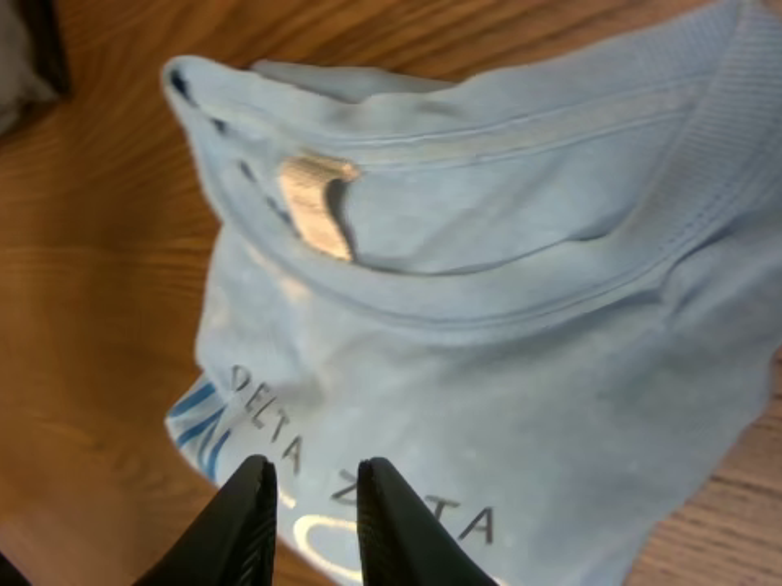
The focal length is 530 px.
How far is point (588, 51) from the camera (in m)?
0.143
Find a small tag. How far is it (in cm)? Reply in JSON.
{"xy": [310, 171], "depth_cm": 17.9}
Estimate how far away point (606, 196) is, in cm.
14.0
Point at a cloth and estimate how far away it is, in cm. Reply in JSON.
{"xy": [585, 210], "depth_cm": 14.2}
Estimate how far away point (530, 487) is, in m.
0.165
